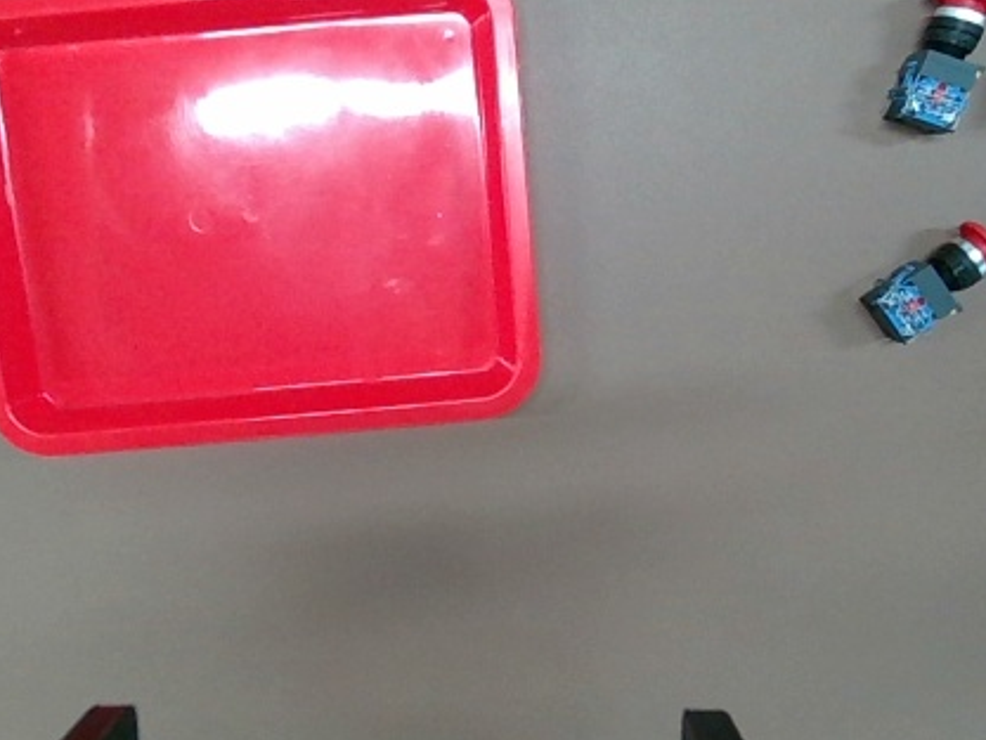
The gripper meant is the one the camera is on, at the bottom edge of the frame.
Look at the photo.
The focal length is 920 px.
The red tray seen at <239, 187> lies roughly 44.3 cm from the fingertips.
